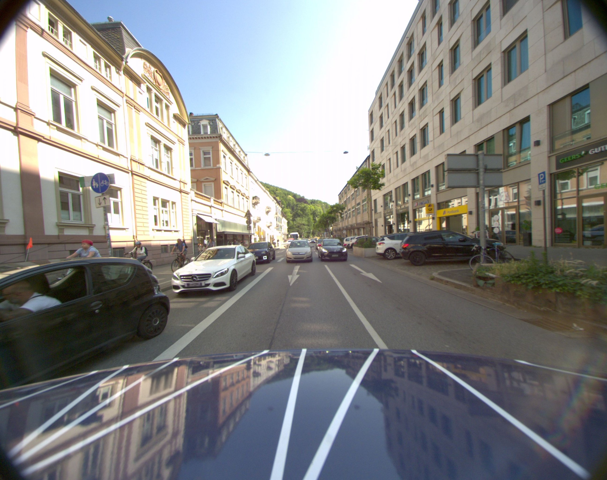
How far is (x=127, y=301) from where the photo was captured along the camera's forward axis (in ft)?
10.7

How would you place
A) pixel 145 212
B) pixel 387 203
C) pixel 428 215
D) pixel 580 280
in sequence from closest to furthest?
pixel 580 280 < pixel 145 212 < pixel 428 215 < pixel 387 203

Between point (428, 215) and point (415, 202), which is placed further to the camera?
point (415, 202)

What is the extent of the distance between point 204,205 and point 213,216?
5.93 feet

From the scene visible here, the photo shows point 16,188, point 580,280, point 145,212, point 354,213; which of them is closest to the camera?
point 580,280

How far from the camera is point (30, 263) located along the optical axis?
25.9 feet

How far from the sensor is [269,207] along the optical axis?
183 ft

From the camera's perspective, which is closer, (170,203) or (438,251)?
(438,251)

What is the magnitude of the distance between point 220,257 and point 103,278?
657cm

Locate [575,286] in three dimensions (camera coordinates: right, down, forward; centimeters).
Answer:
(477, 78, 375)

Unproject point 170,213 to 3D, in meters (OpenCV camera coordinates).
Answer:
(-10.31, -2.22, 16.40)

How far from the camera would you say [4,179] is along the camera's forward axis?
7.38 meters

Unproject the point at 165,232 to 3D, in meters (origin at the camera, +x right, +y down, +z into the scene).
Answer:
(-10.27, -0.73, 15.71)

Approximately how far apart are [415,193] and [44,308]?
29.4 meters

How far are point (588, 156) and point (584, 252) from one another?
4.39 meters

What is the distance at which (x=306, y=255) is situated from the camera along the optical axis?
13.9m

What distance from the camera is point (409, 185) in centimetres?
2664

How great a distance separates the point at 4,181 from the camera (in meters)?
7.38

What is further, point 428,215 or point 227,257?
point 428,215

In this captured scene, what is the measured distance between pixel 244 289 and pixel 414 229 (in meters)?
24.7

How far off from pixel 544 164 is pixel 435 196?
986 cm

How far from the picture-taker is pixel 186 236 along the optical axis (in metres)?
18.3

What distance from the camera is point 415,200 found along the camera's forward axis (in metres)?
25.5
